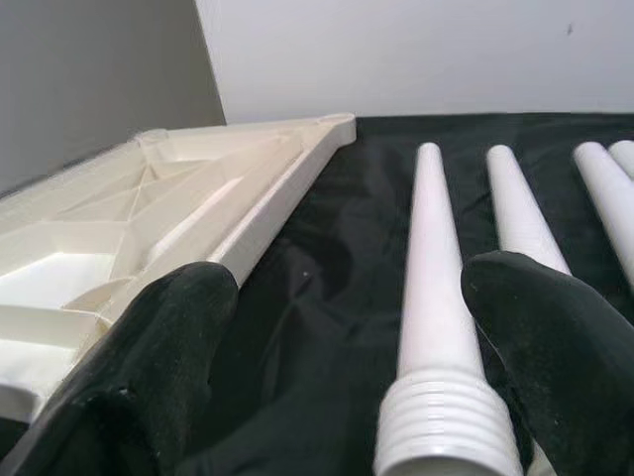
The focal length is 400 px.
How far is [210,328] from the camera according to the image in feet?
0.272

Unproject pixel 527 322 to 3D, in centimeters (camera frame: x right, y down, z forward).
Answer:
(4.0, 1.7, 7.6)

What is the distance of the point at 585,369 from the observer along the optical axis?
6.2 centimetres

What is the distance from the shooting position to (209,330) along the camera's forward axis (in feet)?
0.269

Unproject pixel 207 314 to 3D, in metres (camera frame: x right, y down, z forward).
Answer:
(-0.023, 0.017, 0.082)

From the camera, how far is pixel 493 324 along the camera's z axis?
88mm

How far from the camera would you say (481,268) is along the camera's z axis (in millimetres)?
91

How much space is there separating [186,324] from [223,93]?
2.445ft

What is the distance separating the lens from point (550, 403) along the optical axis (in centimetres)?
6.9

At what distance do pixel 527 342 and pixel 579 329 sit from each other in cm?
1.4

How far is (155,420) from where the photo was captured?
60 mm

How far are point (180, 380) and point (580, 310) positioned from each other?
0.068 m

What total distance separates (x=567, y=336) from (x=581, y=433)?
15 mm

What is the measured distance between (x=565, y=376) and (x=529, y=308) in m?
0.013

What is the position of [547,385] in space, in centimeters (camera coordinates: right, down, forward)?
(4.1, 2.7, 7.0)

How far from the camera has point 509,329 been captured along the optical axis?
8.1 centimetres

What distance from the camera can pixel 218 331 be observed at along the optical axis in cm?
8.9

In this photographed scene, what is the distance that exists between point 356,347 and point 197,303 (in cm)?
13.5
